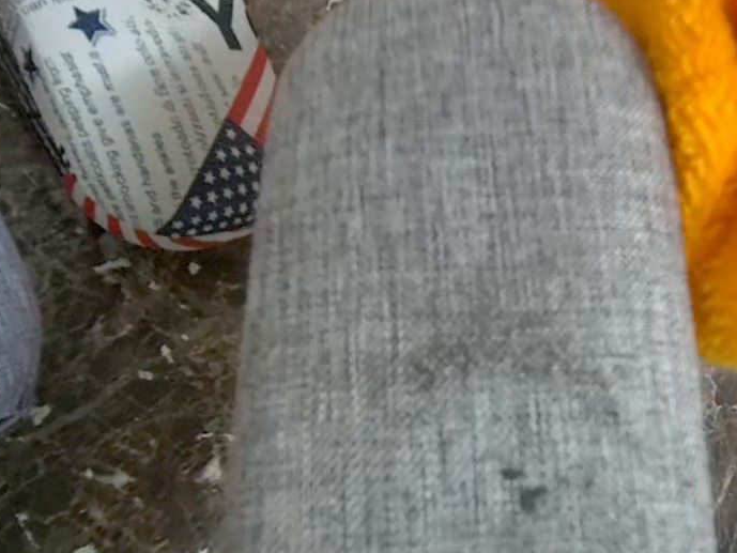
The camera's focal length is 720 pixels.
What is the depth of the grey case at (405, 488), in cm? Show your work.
Real span ≈ 5.7 cm
Edges: (225, 488), (711, 488)
Apparent span = 711 − 225 = 486 px
Distance from the camera = focal length × real span ÷ apparent span = 720 × 5.7 ÷ 486 = 8.4 cm
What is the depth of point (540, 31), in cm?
10.3
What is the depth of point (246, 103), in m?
0.185
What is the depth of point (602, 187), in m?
0.094
